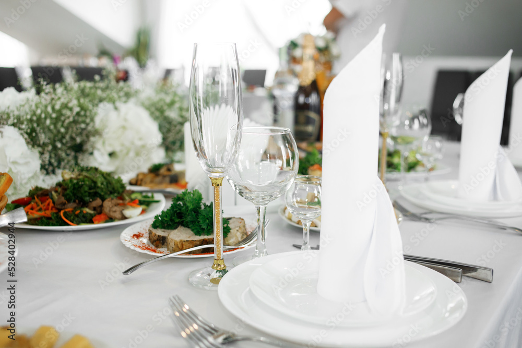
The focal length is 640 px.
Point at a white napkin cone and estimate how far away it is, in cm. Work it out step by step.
Pixel: (357, 194)
Edge pixels: (376, 315), (380, 29)
Size in the image = sqrt((380 - 376)^2 + (315 - 29)^2) = 286 px
True size ≈ 25.3 cm
Depth = focal length * true size / size in the image = 640 * 25.3 / 286 = 56.6 cm
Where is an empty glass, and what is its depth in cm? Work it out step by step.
Pixel: (216, 135)
Edge pixels: (212, 287), (216, 45)
Size in the image = sqrt((216 - 212)^2 + (287 - 45)^2) = 242 px
True size ≈ 23.6 cm
Depth = focal length * true size / size in the image = 640 * 23.6 / 242 = 62.4 cm
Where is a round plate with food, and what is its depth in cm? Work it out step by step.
Pixel: (85, 203)
Edge pixels: (6, 207), (164, 200)
Size in the image = sqrt((164 - 6)^2 + (207 - 200)^2) = 158 px
True size ≈ 20.6 cm
Depth = focal length * true size / size in the image = 640 * 20.6 / 158 = 83.4 cm
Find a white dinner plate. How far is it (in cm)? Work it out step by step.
Pixel: (321, 307)
Edge pixels: (251, 284), (431, 304)
Size in the image = sqrt((431 - 251)^2 + (304 - 284)^2) = 181 px
True size ≈ 16.4 cm
Depth = focal length * true size / size in the image = 640 * 16.4 / 181 = 58.0 cm
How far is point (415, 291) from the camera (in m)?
0.580
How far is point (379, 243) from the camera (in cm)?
57.8
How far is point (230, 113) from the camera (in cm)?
62.9
